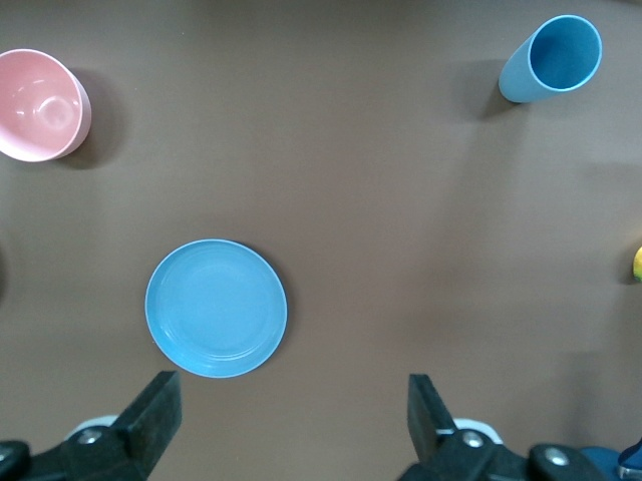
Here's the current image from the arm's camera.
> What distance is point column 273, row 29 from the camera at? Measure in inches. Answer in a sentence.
I'd say 20.2 in.
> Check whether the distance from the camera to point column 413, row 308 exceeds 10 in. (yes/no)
yes
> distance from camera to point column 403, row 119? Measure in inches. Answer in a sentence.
Point column 403, row 119 sits about 20.6 in away.
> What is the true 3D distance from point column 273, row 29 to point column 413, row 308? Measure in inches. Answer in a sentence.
That's roughly 16.8 in.
